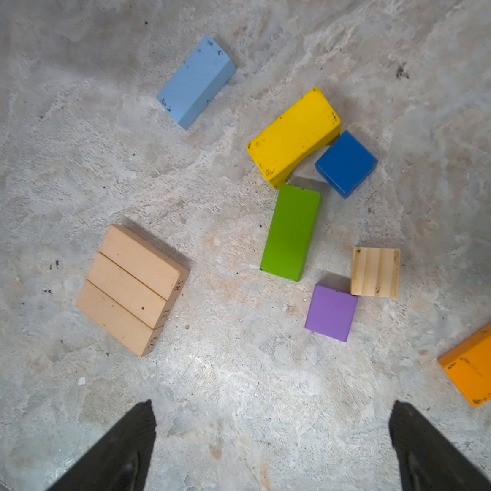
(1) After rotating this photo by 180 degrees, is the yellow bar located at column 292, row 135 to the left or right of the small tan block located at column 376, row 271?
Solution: right
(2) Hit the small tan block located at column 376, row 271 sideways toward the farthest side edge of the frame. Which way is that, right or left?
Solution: left
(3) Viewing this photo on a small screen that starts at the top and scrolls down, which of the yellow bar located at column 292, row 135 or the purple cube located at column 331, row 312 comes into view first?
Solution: the yellow bar
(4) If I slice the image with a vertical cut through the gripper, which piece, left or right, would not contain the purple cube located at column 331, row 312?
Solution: left
